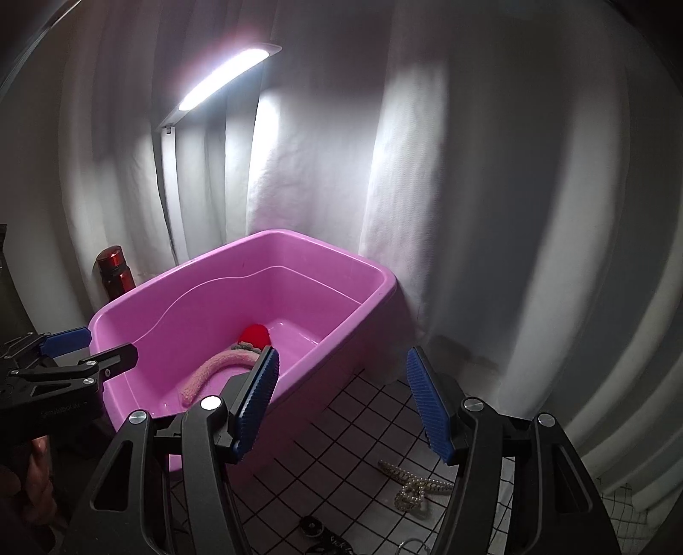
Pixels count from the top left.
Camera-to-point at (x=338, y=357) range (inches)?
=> around 11.9 in
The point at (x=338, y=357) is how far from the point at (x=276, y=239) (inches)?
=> around 9.7 in
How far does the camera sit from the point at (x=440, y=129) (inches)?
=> around 8.4 in
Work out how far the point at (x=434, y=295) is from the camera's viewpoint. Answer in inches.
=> around 12.7 in
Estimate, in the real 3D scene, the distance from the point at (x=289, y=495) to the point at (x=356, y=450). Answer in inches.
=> around 4.5 in
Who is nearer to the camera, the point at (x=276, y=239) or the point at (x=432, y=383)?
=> the point at (x=432, y=383)
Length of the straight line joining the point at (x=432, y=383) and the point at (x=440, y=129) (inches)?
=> around 9.5 in
